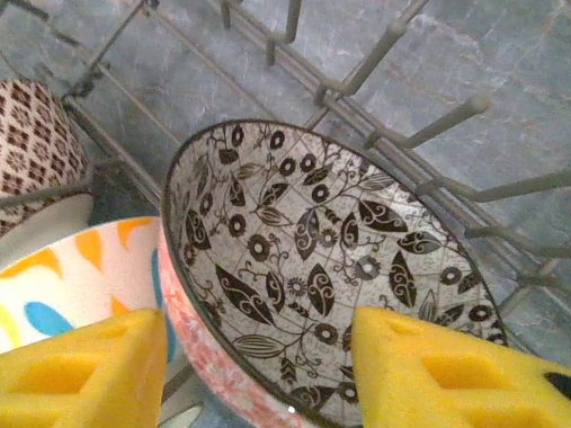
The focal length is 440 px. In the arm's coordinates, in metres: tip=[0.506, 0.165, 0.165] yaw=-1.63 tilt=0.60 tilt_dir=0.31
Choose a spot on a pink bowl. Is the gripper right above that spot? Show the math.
Pink bowl: pixel (330, 267)
Spot straight below the gripper: (311, 269)
Gap right in the image ≈ 0.007 m
Gap up in the image ≈ 0.000 m
Image right, in the arm's axes = (cos(yaw), sin(yaw)) = (cos(-1.63), sin(-1.63)) = (-0.059, -0.998)
Image up, in the arm's axes = (-sin(yaw), cos(yaw)) = (0.998, -0.059)
Move = gap right * image right + gap up * image up = 0.007 * (-0.059, -0.998) + 0.000 * (0.998, -0.059) = (0.000, -0.007) m
New position = tip + move = (0.506, 0.165) + (0.000, -0.007) = (0.506, 0.158) m
Distance to move = sqrt(0.000^2 + (-0.007)^2) = 0.007 m
Lined up (within 0.02 m)? 0.007 < 0.02, so yes
